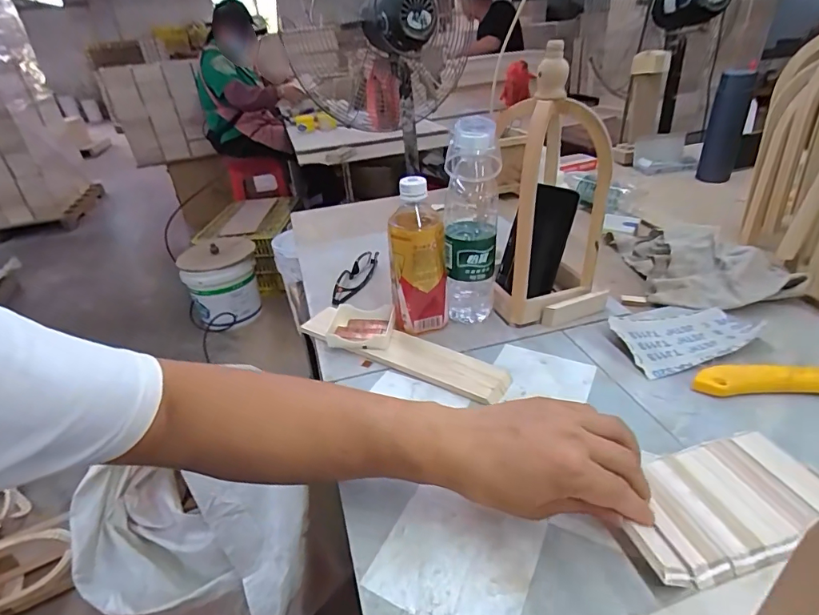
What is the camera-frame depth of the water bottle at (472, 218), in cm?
54.8
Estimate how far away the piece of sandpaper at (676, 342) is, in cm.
54.3
